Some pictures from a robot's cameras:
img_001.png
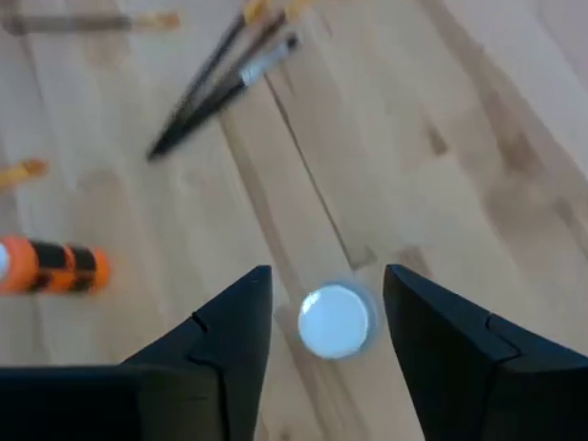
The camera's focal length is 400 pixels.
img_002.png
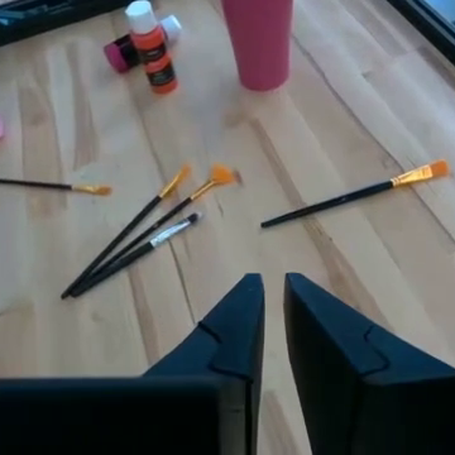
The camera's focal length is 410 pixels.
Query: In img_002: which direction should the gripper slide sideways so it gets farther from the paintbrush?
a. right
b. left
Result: b.
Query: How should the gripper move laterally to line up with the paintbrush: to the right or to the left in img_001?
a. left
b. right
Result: a.
